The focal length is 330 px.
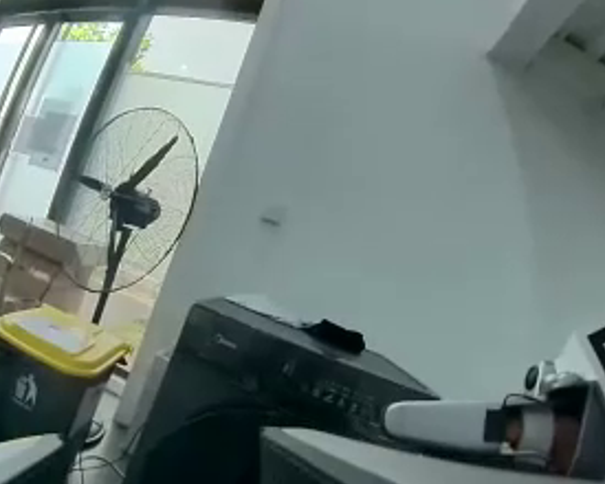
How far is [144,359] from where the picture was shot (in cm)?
138.0

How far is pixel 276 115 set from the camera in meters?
1.580

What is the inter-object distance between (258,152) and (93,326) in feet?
3.475

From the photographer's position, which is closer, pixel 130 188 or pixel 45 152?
pixel 130 188

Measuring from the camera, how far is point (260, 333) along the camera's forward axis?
68.6 centimetres

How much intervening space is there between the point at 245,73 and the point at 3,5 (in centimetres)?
270.5

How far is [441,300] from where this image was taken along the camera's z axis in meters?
1.527

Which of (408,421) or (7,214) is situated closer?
(408,421)

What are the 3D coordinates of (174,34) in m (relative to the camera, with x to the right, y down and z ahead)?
(-0.750, -1.456, 1.999)

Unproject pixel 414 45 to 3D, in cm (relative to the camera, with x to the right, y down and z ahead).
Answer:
(62.2, -97.5, 168.0)

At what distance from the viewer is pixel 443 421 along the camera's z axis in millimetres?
204

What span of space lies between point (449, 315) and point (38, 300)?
187.0cm

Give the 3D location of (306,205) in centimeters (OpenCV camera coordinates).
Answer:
(2.1, -16.0, 153.7)

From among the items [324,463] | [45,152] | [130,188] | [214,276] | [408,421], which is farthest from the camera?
[45,152]

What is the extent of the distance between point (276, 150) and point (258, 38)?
2.094 feet

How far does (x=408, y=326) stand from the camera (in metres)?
1.503

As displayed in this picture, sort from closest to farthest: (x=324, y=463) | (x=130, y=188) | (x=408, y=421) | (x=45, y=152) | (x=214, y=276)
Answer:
(x=324, y=463) → (x=408, y=421) → (x=130, y=188) → (x=214, y=276) → (x=45, y=152)

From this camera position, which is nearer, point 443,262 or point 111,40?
point 443,262

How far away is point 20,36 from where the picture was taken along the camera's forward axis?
1935 mm

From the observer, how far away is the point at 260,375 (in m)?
0.671

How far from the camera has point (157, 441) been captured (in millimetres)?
629

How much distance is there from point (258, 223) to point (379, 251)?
539 millimetres

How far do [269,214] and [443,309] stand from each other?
2.846 feet
